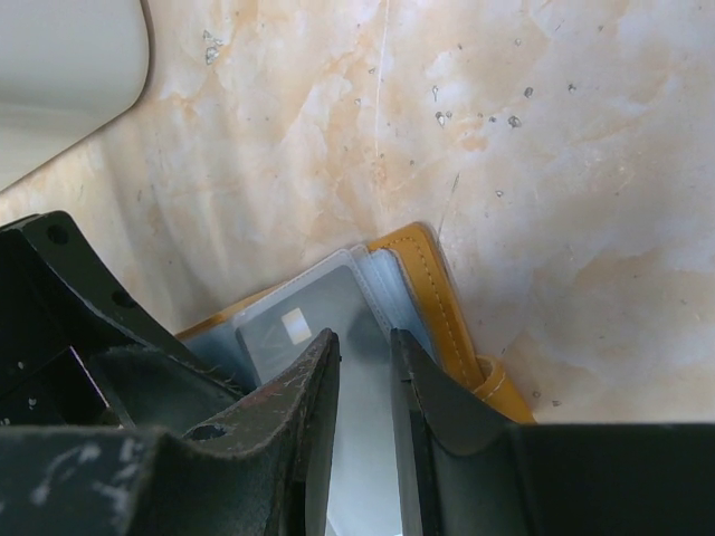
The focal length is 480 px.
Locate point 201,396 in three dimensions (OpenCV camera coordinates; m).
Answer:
(-0.056, 0.047, 0.177)

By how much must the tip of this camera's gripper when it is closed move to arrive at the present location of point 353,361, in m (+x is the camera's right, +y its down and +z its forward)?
(-0.004, 0.011, 0.020)

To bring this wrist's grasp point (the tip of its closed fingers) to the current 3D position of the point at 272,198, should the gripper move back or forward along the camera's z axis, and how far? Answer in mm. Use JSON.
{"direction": "forward", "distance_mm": 32}

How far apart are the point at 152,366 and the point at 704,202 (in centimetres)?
17.4

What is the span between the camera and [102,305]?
17.1cm

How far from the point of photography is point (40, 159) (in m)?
0.268

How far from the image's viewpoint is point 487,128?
0.410 feet

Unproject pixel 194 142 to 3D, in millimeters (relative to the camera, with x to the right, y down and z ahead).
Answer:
(-67, -52, 203)

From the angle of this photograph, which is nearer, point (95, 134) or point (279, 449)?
point (279, 449)

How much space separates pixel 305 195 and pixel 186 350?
0.238 feet

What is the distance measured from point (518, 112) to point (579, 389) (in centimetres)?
7.4

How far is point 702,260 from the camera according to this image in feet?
0.333

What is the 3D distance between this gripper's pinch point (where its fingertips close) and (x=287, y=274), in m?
0.050

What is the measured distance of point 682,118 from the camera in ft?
0.323

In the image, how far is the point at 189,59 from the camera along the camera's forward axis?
19.3cm

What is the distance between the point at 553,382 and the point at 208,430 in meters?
0.093

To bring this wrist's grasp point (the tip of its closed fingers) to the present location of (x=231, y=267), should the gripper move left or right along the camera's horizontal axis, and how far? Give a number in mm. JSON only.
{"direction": "left", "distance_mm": 55}

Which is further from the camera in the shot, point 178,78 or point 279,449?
point 178,78

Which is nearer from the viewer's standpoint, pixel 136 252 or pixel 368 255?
pixel 368 255

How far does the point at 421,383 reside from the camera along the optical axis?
9.8 cm

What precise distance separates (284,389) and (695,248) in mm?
93

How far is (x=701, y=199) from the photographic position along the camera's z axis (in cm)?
9.9

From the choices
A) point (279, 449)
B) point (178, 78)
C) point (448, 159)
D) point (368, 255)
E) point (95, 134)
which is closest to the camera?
point (279, 449)

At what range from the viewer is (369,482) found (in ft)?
0.591

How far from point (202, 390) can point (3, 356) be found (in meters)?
0.064

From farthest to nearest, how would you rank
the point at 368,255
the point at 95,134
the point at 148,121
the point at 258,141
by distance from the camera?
the point at 95,134 > the point at 148,121 > the point at 258,141 > the point at 368,255

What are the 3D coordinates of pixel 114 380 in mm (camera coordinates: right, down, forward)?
(-91, 42, 183)
